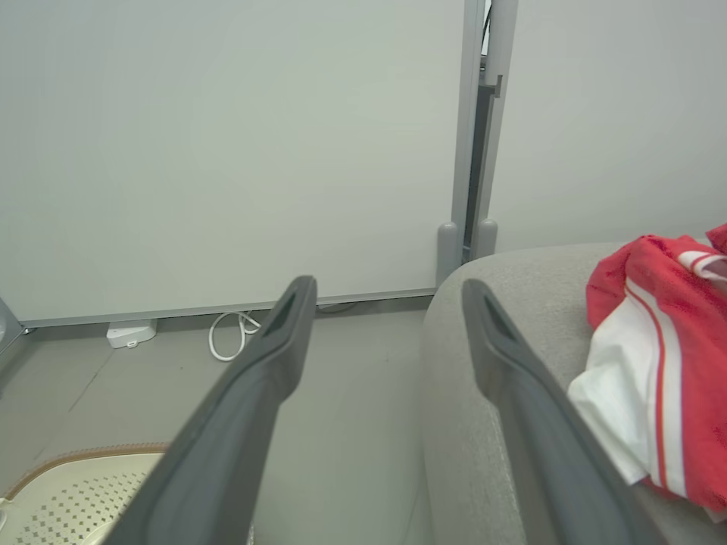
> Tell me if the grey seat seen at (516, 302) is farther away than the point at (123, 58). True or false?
False
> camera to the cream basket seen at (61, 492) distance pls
The camera depth at the cream basket seen at (61, 492) is 48.1 cm.
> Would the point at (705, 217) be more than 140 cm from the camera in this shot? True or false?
False
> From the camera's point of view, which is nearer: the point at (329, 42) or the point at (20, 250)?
Comparing how far the point at (329, 42) and the point at (20, 250) are from the camera, the nearer is the point at (329, 42).
